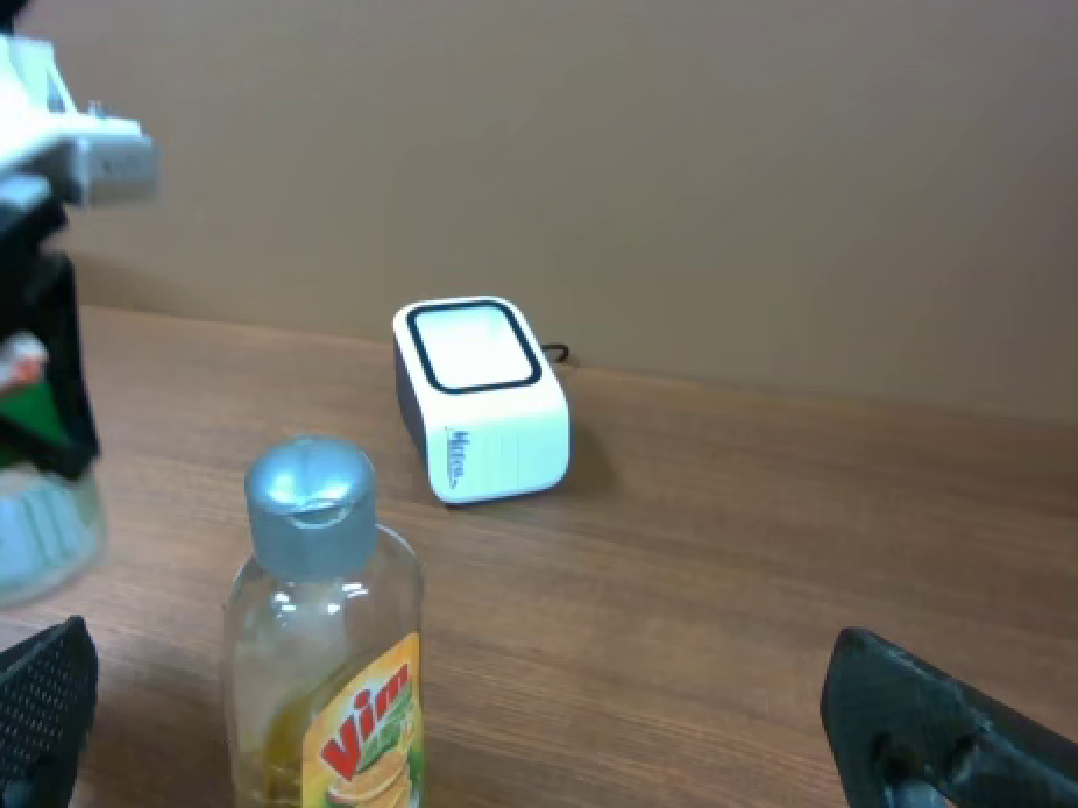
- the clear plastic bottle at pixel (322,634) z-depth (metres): 0.185
